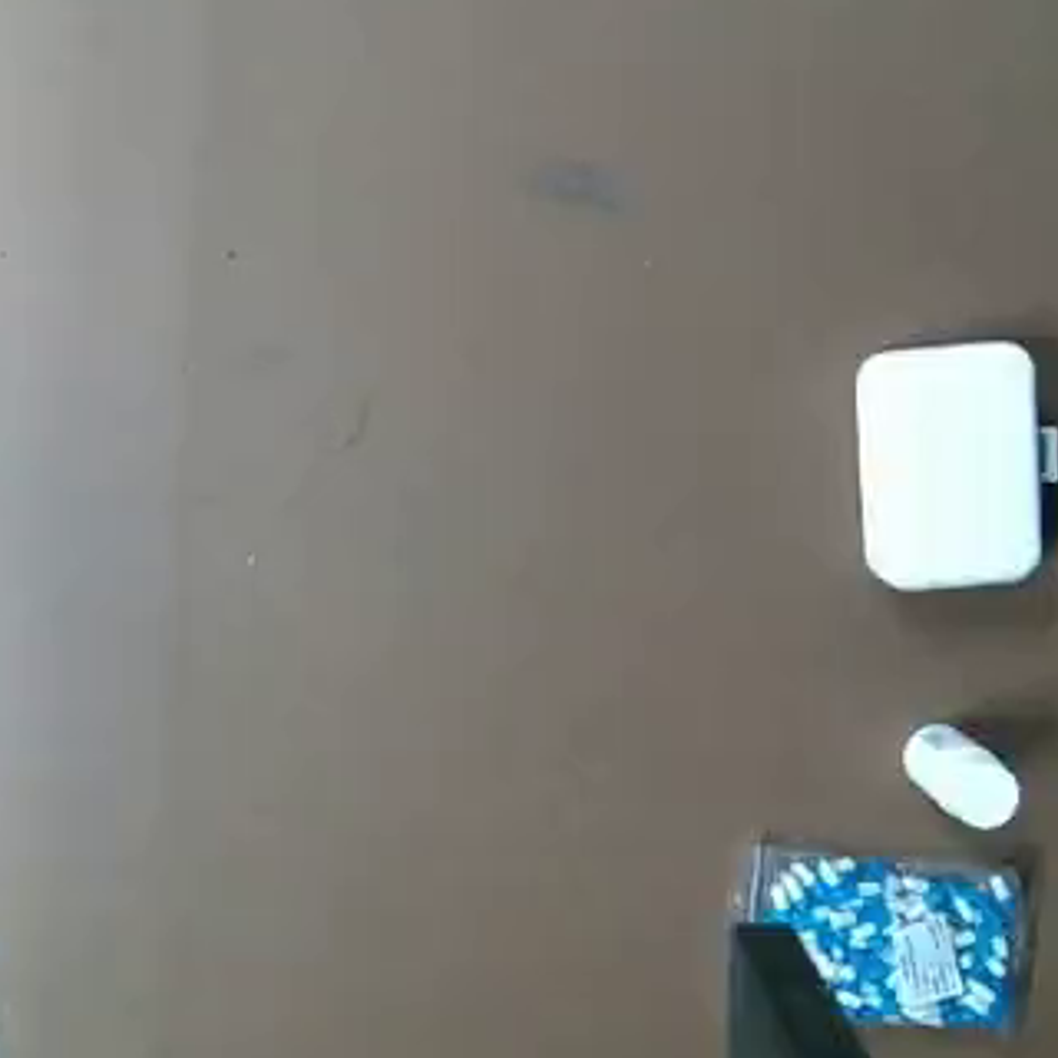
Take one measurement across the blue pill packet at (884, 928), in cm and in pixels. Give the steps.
Actual size ≈ 8.1 cm
Edge pixels: (877, 1021), (891, 856)
Apparent size = √((891 − 877)² + (1021 − 856)²) = 166 px
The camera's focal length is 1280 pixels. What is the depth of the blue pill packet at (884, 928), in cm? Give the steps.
Distance = focal length × actual size ÷ apparent size = 1280 × 8.1 ÷ 166 = 62.5 cm
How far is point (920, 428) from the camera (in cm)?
57.4
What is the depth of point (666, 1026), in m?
0.634
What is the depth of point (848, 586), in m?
0.611
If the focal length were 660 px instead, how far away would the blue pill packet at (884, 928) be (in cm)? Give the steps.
Distance = focal length × actual size ÷ apparent size = 660 × 8.1 ÷ 166 = 32.2 cm
